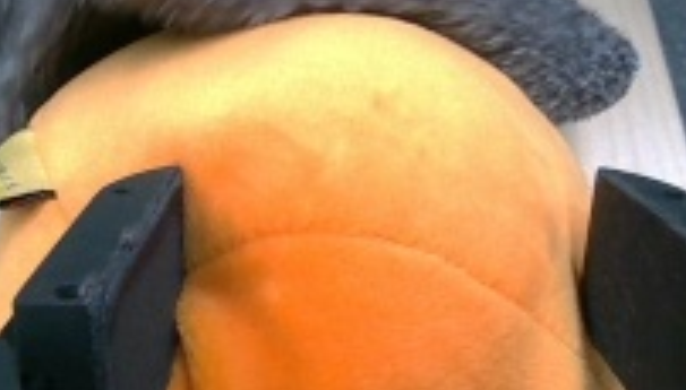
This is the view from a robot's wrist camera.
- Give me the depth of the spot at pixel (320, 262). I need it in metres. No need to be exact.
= 0.09
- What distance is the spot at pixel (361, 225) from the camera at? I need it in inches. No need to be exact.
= 4
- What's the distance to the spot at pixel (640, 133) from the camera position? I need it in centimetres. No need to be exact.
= 24
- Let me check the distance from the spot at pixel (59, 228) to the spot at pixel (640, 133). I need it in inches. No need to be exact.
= 8
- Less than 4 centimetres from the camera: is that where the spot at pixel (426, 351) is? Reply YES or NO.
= NO
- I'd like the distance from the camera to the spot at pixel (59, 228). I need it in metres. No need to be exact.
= 0.10
